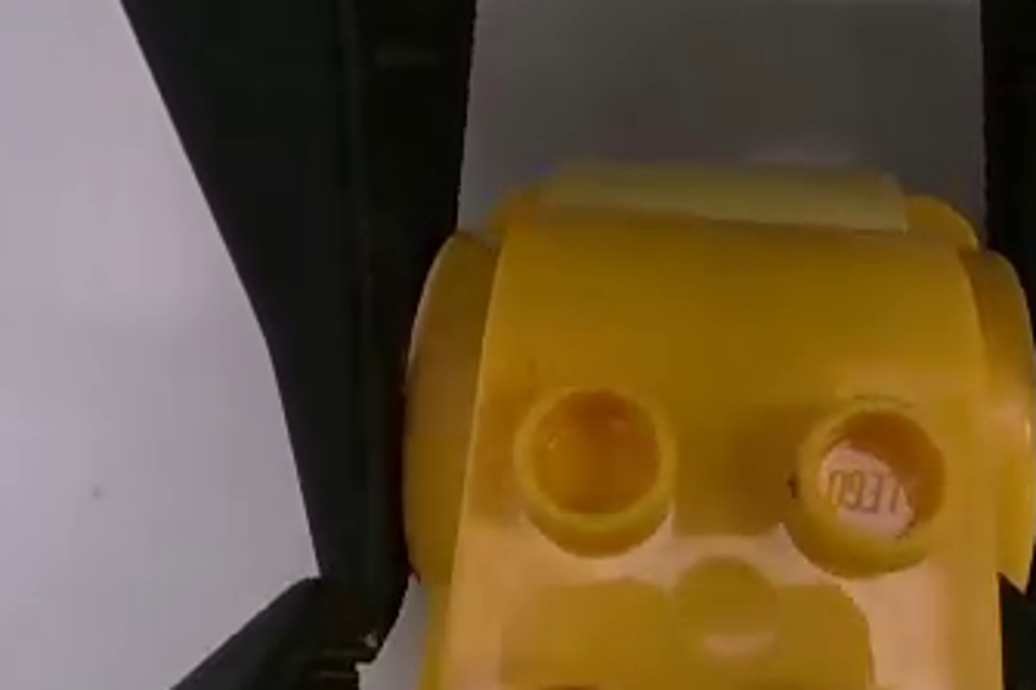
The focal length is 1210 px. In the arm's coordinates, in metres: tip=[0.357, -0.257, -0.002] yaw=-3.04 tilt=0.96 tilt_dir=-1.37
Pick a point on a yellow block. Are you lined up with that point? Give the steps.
Yellow block: at (737, 611)
Where the gripper would land if lowered vertically: (638, 638)
Error right in the picture ≈ 0.010 m
Error up in the picture ≈ -0.003 m
Picture right, in the arm's axes = (cos(yaw), sin(yaw)) = (cos(-3.04), sin(-3.04)) = (-0.995, -0.101)
Picture up, in the arm's axes = (-sin(yaw), cos(yaw)) = (0.101, -0.995)
Move = error right * picture right + error up * picture up = 0.010 * (-0.995, -0.101) + (-0.003) * (0.101, -0.995) = (-0.010, 0.002) m
New position = tip + move = (0.357, -0.257) + (-0.010, 0.002) = (0.347, -0.255) m
Length of the move = sqrt((-0.010)^2 + 0.002^2) = 0.010 m
Lined up (within 0.02 m)? 0.010 < 0.02, so yes
